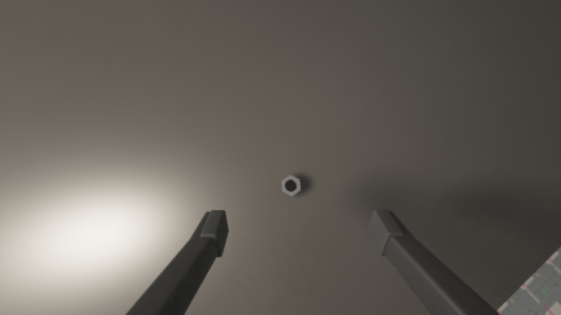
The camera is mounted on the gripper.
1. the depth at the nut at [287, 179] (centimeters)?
I'd estimate 17.2 cm.
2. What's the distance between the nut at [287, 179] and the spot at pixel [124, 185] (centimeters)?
Roughly 15.5 cm.
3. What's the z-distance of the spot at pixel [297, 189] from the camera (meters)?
Its depth is about 0.169 m.
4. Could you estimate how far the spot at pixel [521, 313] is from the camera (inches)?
Approximately 34.7 in.
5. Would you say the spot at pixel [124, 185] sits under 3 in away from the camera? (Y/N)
N.
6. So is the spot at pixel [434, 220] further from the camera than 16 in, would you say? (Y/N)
N.
